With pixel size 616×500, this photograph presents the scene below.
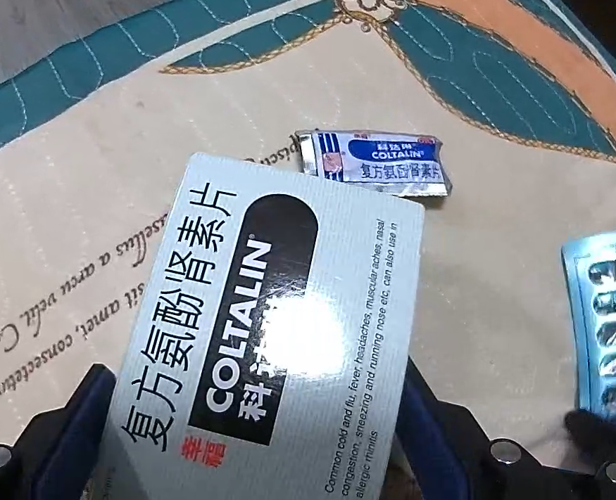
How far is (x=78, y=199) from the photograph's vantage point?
14.0cm

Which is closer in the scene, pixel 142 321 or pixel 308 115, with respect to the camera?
pixel 142 321

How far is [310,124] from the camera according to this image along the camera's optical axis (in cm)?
16.5

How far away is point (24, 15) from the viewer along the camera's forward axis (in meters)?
0.449

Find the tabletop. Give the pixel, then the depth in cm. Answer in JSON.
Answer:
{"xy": [55, 186], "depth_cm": 14.0}

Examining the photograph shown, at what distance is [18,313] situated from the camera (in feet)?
0.409

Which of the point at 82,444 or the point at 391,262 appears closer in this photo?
the point at 82,444

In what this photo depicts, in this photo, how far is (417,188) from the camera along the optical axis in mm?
155

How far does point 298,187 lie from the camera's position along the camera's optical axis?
0.119 metres

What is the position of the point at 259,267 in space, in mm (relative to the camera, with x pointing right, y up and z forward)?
(-12, -4, 110)

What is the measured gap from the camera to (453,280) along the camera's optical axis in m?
0.155

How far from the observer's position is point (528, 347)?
15.2cm

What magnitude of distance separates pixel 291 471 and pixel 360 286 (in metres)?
0.049

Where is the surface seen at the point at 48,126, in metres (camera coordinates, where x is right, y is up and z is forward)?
(-0.102, 0.050, 0.145)

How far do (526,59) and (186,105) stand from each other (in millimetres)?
181

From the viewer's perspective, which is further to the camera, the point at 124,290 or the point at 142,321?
the point at 124,290

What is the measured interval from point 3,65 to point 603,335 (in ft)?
2.095

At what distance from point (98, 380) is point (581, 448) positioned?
18.0 cm

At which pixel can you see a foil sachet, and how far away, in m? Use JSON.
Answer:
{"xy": [376, 162], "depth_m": 0.153}
